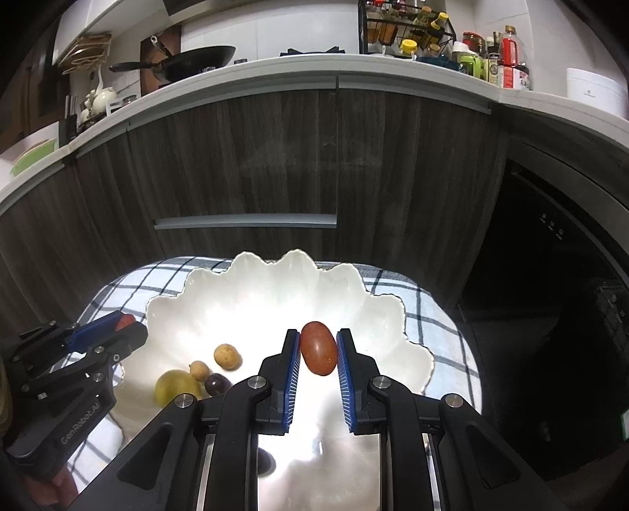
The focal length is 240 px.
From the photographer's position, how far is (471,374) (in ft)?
0.698

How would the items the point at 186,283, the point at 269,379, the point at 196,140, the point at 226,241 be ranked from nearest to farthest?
the point at 269,379 → the point at 186,283 → the point at 196,140 → the point at 226,241

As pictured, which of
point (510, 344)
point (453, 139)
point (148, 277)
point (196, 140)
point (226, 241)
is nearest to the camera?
point (148, 277)

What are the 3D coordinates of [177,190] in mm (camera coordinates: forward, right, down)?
(573, -395, -225)

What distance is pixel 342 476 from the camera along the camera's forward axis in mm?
136

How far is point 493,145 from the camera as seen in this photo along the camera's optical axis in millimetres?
405

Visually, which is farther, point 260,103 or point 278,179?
point 278,179

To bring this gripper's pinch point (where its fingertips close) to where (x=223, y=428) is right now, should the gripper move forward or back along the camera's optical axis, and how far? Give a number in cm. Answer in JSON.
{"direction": "back", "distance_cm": 7.8}

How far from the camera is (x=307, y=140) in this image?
476mm

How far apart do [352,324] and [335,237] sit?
419 millimetres

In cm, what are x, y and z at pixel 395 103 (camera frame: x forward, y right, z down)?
(39.8, 16.2, -35.0)

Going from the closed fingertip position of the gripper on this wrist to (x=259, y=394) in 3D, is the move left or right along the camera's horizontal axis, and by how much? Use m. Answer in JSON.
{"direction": "left", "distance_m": 0.020}

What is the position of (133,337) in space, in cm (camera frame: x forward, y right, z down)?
(12.6, -12.6, 4.5)

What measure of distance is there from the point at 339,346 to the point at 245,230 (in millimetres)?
589

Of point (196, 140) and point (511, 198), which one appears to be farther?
point (196, 140)

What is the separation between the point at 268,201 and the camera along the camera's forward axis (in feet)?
1.913

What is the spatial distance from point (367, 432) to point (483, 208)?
0.651m

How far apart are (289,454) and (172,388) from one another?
0.116 metres

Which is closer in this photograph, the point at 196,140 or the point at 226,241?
the point at 196,140

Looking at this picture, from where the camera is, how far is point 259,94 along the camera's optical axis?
409 mm

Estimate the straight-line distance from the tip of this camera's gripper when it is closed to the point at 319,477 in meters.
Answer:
0.129

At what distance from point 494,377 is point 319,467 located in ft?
1.694

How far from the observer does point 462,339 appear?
254mm

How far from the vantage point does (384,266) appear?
680 millimetres

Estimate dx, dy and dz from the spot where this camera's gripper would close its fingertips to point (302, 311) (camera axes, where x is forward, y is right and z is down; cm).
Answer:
(14.0, -1.8, 0.9)

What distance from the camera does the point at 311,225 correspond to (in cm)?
61.0

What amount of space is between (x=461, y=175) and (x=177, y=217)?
2.576ft
